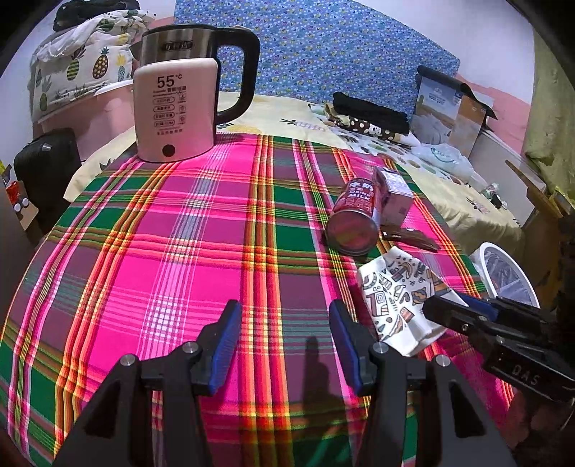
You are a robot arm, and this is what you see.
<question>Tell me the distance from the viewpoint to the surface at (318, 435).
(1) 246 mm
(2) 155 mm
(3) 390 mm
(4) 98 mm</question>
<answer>(4) 98 mm</answer>
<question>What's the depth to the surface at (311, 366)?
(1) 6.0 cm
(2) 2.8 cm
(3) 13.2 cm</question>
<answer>(3) 13.2 cm</answer>
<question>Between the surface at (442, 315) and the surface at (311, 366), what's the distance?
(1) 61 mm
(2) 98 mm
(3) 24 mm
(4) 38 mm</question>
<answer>(2) 98 mm</answer>
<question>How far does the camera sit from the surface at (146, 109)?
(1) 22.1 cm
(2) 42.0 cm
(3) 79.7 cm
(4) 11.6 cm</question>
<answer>(1) 22.1 cm</answer>
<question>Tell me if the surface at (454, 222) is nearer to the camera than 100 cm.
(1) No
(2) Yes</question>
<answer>(2) Yes</answer>
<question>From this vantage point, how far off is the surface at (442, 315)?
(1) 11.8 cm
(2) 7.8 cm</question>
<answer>(1) 11.8 cm</answer>
